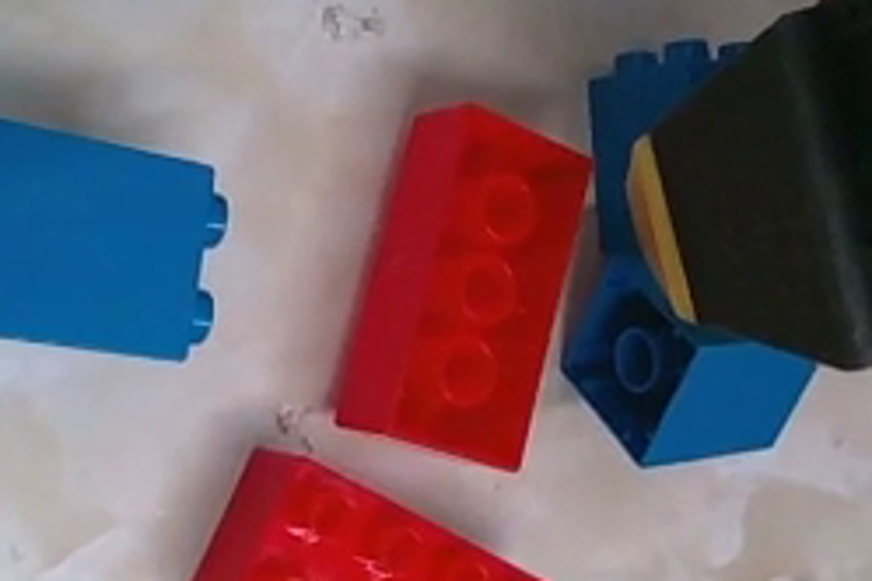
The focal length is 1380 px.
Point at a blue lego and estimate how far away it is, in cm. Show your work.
Pixel: (54, 239)
Edges: (49, 339), (83, 139)
Size in pixels = sqrt((83 - 49)**2 + (339 - 139)**2) = 203 px
Physical size ~ 3.0 cm
Depth = focal length * physical size / size in pixels = 1380 * 3.0 / 203 = 20.4 cm
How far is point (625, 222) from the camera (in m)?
0.290
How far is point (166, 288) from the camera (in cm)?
21.5
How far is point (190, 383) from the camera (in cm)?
25.0
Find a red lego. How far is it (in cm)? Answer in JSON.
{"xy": [320, 565], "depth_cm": 24.3}
